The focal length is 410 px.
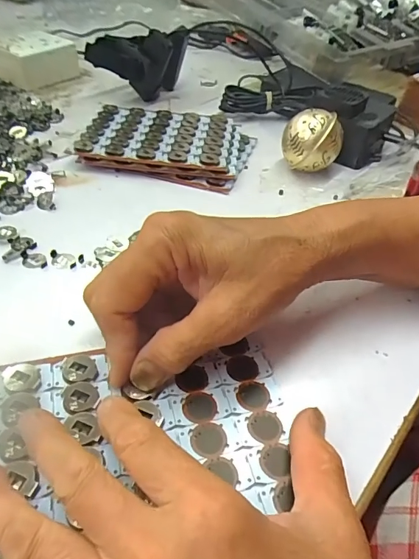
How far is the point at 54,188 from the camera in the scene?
0.363 metres

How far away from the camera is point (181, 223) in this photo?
19.9 centimetres

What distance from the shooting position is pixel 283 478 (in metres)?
0.196

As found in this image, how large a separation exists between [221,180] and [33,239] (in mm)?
170

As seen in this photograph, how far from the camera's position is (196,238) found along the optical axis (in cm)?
19.6

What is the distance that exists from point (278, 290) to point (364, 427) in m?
0.089

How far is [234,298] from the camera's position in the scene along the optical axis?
0.196m

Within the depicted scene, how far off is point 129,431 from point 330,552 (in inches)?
3.39

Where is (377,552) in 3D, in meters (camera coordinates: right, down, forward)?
(0.095, 0.155, 0.236)

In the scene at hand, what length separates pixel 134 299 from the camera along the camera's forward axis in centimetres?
20.1

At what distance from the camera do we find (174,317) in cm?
24.1

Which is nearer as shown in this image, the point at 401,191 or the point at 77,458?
the point at 77,458

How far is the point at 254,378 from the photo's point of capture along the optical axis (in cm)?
23.5

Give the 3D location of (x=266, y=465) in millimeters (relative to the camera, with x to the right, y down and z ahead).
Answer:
(27, 90, 200)

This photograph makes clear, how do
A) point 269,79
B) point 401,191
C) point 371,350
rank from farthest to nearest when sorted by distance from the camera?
point 269,79
point 401,191
point 371,350

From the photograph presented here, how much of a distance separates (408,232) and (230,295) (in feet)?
0.383

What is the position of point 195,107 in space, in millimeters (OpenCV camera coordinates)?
(-18, -214, 516)

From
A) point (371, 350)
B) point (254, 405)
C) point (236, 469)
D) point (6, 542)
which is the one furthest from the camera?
point (371, 350)

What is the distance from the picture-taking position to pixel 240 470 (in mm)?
198

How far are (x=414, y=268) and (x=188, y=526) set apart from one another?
0.197 meters

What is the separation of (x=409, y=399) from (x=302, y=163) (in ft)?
0.776

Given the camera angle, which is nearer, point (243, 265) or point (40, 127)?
point (243, 265)

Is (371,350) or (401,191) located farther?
(401,191)
